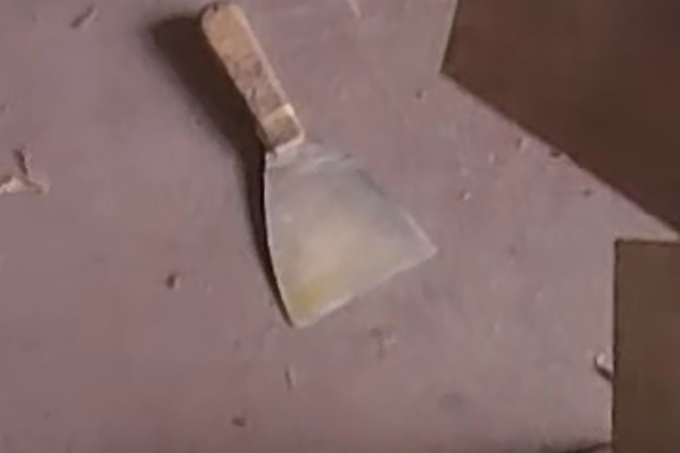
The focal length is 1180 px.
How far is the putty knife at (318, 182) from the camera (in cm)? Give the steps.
Edge pixels: (207, 5), (367, 292)
True span parallel to the image plane ≈ 20.3 cm
Span in the image = √((367 − 207)² + (292 − 5)²) = 329 px
Distance = focal length × true span / span in the image = 1180 × 20.3 / 329 = 72.8 cm
